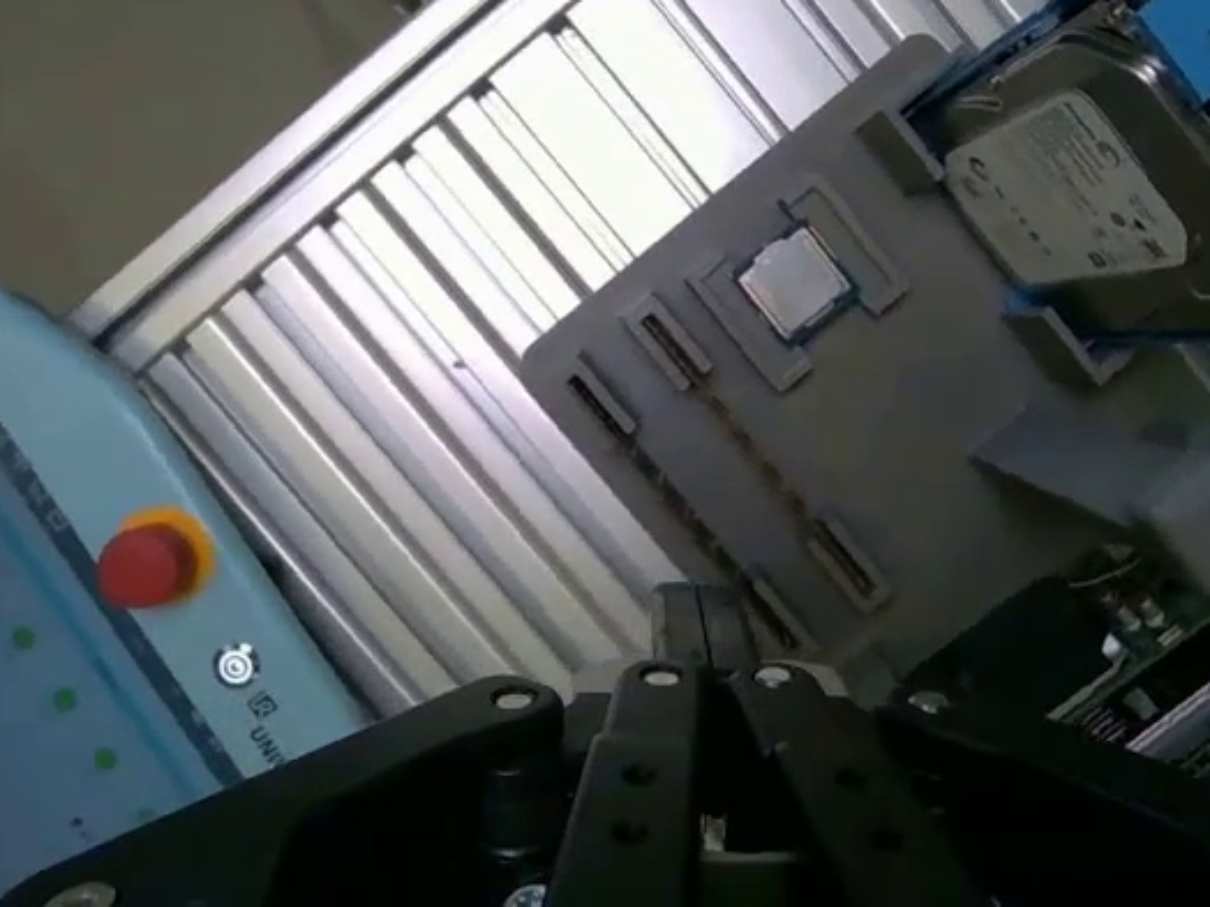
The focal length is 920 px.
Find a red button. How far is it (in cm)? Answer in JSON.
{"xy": [151, 557], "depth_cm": 31.6}
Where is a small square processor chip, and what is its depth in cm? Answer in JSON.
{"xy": [786, 278], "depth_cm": 34.5}
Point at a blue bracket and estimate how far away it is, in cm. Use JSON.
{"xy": [1201, 33], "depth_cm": 20.2}
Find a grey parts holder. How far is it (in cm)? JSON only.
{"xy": [906, 398], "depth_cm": 35.9}
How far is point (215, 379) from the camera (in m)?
0.366
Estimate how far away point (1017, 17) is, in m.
0.357
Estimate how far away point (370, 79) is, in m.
0.357
